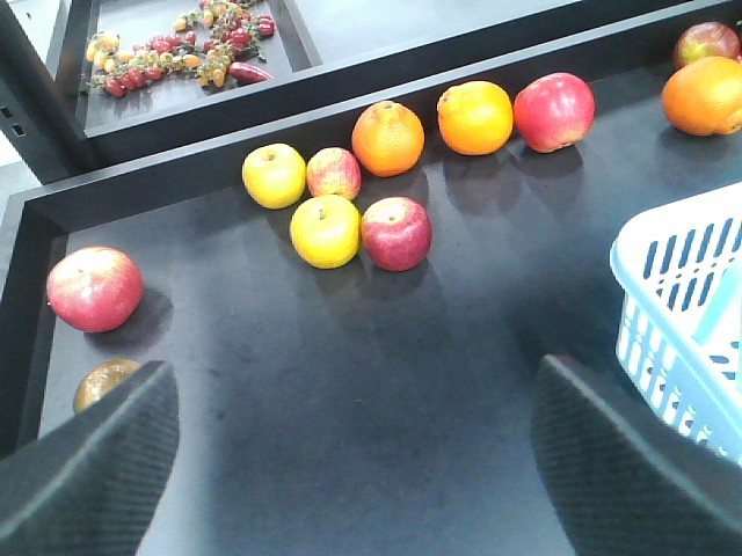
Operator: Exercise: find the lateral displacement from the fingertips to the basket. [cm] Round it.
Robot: 26 to the right
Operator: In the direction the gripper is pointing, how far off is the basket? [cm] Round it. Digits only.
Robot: 33
